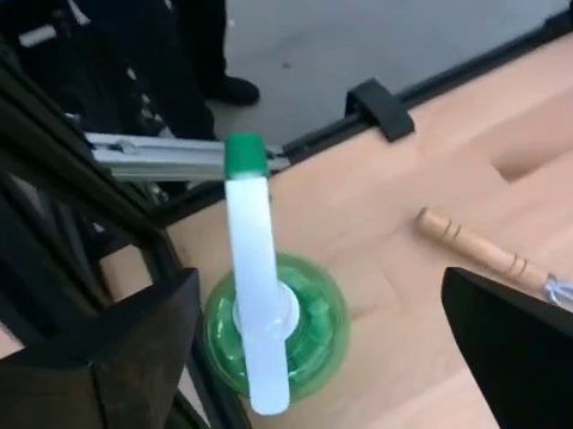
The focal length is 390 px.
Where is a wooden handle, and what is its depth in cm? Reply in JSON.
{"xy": [511, 266], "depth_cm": 26.6}
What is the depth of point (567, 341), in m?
0.065
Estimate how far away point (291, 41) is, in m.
1.573
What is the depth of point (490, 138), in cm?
31.0
